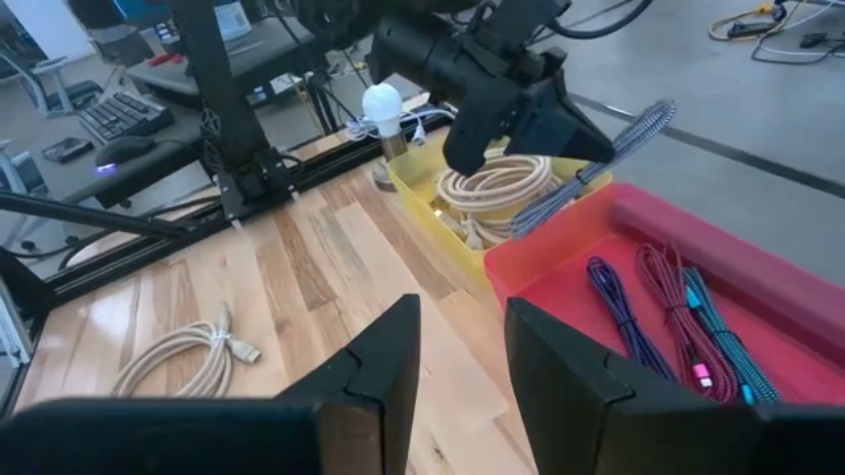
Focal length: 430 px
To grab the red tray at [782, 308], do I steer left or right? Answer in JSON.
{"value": "right"}
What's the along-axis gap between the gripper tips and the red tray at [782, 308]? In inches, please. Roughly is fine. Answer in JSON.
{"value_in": 8}
